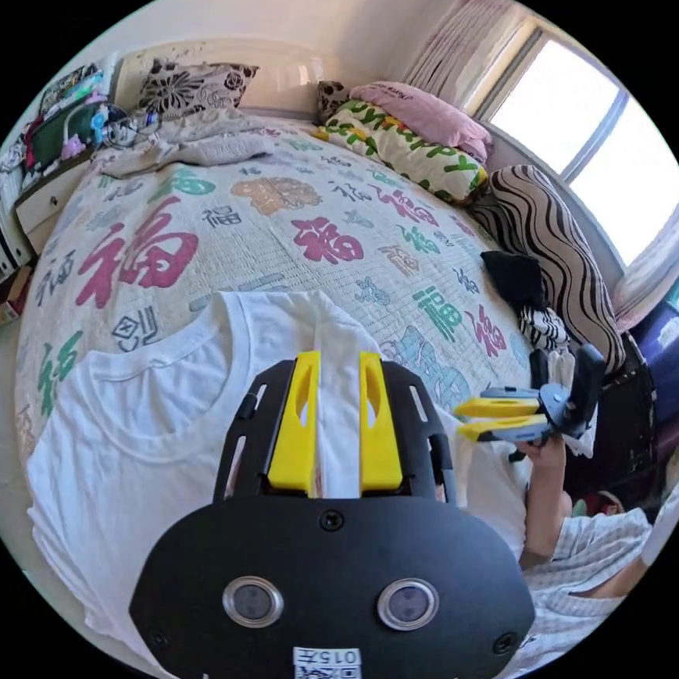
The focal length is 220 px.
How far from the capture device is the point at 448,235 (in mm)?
538

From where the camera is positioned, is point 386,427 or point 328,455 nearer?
point 386,427

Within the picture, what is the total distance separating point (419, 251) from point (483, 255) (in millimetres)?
306

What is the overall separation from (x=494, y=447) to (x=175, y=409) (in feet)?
1.264

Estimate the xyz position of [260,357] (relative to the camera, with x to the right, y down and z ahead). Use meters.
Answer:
(-0.074, 0.017, 0.197)

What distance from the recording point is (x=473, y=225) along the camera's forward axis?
782 mm

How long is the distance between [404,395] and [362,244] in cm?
32.8

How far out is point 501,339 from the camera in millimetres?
379

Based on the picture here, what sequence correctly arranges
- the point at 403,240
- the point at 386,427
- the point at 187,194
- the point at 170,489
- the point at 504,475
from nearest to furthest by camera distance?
1. the point at 386,427
2. the point at 170,489
3. the point at 504,475
4. the point at 187,194
5. the point at 403,240

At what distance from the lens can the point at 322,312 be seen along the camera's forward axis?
24.4 centimetres

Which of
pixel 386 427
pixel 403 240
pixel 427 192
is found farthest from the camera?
pixel 427 192

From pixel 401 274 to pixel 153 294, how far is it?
14.09 inches

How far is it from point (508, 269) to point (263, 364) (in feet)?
1.997

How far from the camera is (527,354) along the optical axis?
409mm

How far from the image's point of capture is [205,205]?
296 mm

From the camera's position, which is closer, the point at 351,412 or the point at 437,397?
the point at 351,412

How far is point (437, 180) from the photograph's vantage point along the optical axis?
74.5 cm

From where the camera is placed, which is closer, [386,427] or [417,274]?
[386,427]

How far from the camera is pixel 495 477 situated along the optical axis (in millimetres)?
217

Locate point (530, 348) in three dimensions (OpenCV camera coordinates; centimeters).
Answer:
(49.3, 1.7, 43.4)

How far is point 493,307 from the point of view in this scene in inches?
16.90

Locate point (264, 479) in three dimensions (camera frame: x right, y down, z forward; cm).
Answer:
(-2.4, 4.5, 5.9)

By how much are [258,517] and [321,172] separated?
68.1cm
